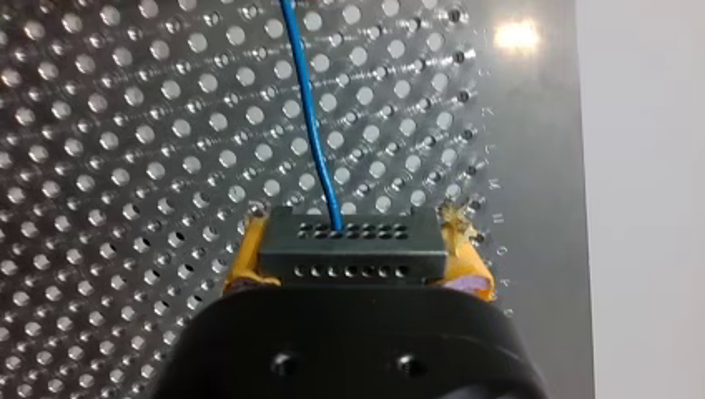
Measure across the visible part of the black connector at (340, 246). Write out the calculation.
Real span ≈ 4.1 cm
Edge pixels: (260, 246), (444, 246)
Span in the image = 444 - 260 = 184 px
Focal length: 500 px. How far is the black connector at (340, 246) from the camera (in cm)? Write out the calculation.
Depth = focal length × real span / span in the image = 500 × 4.1 / 184 = 11.1 cm
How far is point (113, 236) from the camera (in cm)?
29.2
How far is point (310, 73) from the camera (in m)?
0.279
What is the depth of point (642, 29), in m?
0.296
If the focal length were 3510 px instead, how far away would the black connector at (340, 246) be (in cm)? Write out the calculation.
Depth = focal length × real span / span in the image = 3510 × 4.1 / 184 = 78.2 cm
